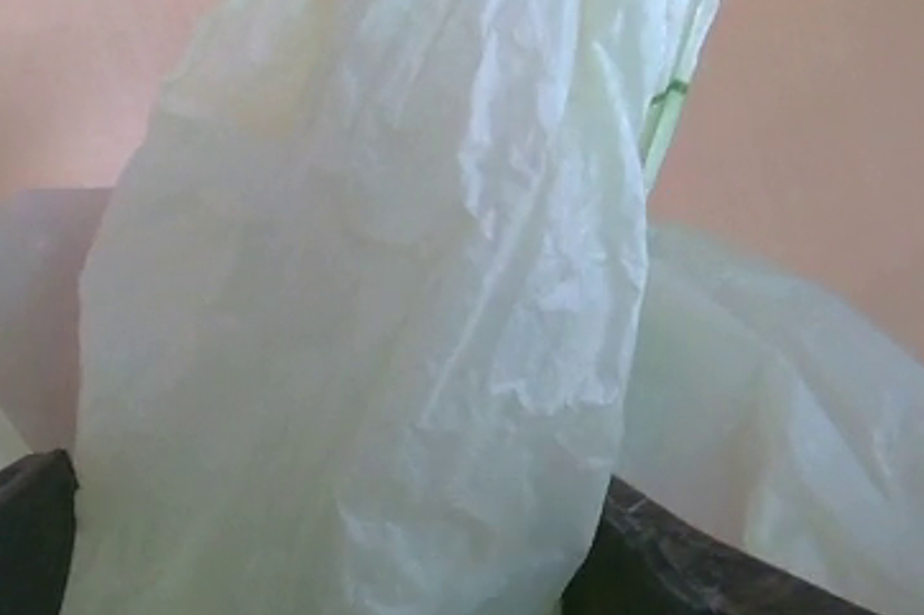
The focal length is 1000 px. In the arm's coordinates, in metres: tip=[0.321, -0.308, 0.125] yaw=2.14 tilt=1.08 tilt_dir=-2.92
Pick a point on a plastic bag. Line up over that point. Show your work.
Plastic bag: at (366, 276)
Where the gripper would land: (307, 475)
Error right in the picture ≈ -0.014 m, after correcting for the viewing angle (in raw pixels, the point is right of the landing spot)
Error up in the picture ≈ 0.023 m
Picture right, in the arm's axes = (cos(yaw), sin(yaw)) = (cos(2.14), sin(2.14)) = (-0.539, 0.842)
Picture up, in the arm's axes = (-sin(yaw), cos(yaw)) = (-0.842, -0.539)
Move = error right * picture right + error up * picture up = -0.014 * (-0.539, 0.842) + 0.023 * (-0.842, -0.539) = (-0.012, -0.024) m
Target = tip + move = (0.321, -0.308) + (-0.012, -0.024) = (0.309, -0.332) m
Distance to move = sqrt((-0.012)^2 + (-0.024)^2) = 0.027 m
Lined up before the move (within 0.02 m)? 0.027 >= 0.02, so no
